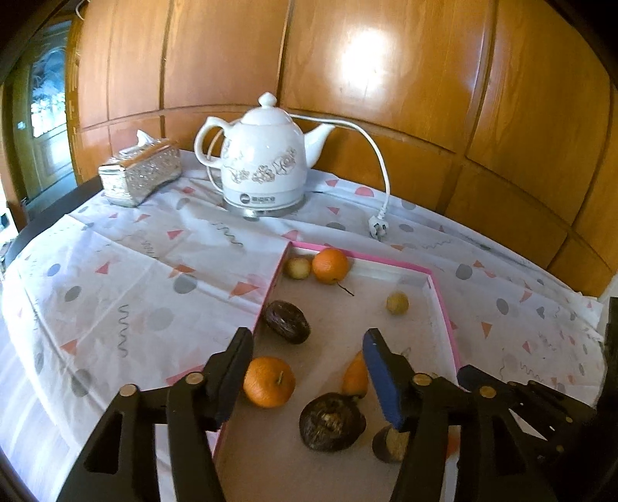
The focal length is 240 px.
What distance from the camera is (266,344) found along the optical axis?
0.20m

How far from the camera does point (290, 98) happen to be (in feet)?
1.27

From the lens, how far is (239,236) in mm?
312

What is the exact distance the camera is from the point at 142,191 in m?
0.37

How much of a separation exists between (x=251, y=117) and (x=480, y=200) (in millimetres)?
462

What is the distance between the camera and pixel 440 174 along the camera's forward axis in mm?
389

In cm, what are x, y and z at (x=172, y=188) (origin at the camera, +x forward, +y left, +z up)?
(42.2, 28.3, 17.0)

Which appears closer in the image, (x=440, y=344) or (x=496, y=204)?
(x=440, y=344)

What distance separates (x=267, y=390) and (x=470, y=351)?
235mm

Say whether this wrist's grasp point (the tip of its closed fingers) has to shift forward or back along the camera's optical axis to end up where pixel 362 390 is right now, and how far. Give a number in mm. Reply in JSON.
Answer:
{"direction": "forward", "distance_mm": 33}

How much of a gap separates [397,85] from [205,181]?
0.43 m

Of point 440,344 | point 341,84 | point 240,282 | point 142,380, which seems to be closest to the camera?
point 142,380

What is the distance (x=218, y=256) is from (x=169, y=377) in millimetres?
163

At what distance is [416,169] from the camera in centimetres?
40.2

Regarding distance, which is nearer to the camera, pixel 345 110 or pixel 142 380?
pixel 142 380

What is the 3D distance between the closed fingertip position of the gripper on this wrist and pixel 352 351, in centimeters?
9.7

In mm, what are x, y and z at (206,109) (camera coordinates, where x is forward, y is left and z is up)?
(450, 246, 395)

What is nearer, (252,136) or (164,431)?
(164,431)

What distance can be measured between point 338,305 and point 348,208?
231mm

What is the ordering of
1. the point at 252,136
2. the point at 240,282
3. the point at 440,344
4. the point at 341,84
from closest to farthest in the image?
the point at 440,344, the point at 240,282, the point at 252,136, the point at 341,84

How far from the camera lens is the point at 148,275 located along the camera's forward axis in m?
0.24

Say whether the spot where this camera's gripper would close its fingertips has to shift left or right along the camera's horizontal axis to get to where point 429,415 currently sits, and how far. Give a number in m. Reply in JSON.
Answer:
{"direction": "right", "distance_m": 0.038}

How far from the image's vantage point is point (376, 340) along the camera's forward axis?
10.1 centimetres

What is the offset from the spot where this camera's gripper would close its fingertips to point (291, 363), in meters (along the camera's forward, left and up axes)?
(0.062, 0.013, -0.046)

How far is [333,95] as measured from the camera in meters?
0.36

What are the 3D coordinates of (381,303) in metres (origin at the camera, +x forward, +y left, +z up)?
(0.256, -0.085, -0.038)

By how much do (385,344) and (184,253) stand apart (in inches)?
10.75
